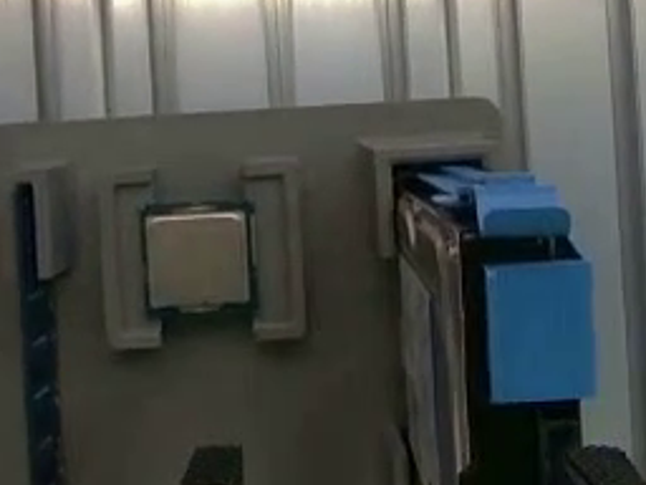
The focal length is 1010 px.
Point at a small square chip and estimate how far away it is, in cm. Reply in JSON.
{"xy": [198, 258], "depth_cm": 32.5}
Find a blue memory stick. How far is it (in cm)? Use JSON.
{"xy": [34, 344], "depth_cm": 31.7}
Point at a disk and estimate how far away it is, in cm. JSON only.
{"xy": [493, 301], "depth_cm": 18.7}
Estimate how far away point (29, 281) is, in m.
0.314
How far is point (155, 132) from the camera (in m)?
0.337
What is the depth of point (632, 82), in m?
0.354
